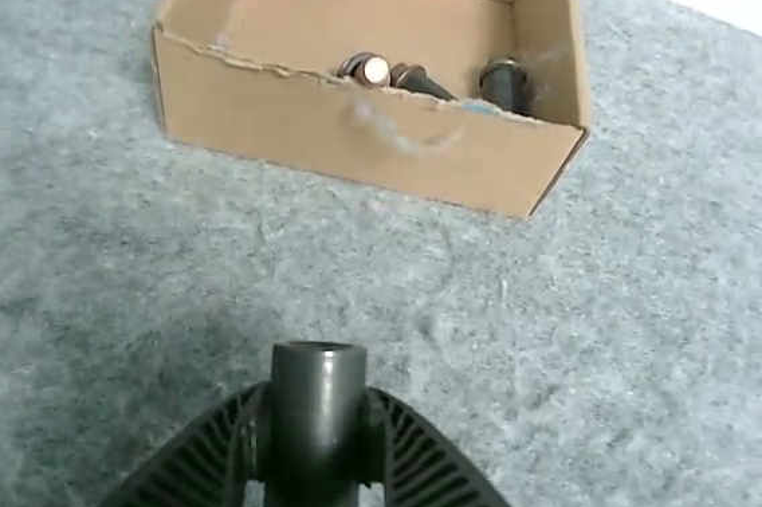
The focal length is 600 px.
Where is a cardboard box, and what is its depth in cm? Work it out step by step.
Position in the image: (346, 133)
Edge pixels: (158, 91), (589, 91)
Span in pixels = 589 - 158 = 431 px
True span: about 15.3 cm
Depth = focal length * true span / span in pixels = 600 * 15.3 / 431 = 21.3 cm
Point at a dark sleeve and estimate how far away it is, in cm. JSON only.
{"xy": [313, 455], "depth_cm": 11.6}
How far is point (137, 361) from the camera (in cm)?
18.6
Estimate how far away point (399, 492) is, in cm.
9.7
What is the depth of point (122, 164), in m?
0.23
